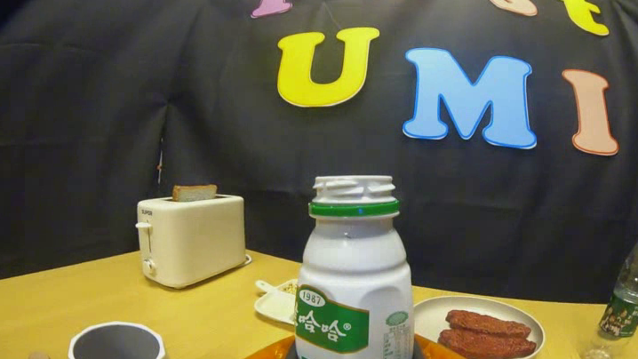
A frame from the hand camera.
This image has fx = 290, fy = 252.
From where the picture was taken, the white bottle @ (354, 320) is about 9.4 cm away.
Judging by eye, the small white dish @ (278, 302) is 40.8 cm from the camera.
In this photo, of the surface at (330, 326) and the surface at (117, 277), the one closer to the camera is the surface at (330, 326).
